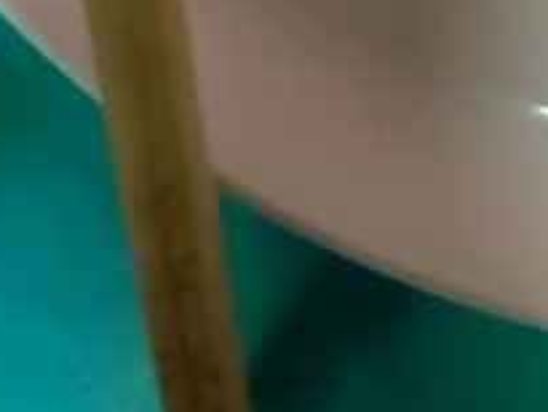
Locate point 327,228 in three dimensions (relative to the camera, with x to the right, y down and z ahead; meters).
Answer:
(0.005, 0.002, 0.074)

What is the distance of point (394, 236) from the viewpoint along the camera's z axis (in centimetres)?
7.4

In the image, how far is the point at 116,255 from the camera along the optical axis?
0.103 m

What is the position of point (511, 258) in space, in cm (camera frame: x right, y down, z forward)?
(2.1, 0.5, 7.4)

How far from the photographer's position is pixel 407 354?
0.325 ft

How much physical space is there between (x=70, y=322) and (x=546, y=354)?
2.21 inches

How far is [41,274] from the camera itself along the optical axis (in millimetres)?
105

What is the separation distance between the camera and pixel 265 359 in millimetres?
102

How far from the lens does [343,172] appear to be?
7.7 centimetres

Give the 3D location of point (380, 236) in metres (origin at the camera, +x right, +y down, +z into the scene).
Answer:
(0.009, 0.003, 0.074)

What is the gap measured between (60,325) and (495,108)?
0.058m

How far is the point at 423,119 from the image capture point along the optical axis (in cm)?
8.2

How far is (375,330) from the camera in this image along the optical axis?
0.324ft

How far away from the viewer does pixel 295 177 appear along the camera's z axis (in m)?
0.076
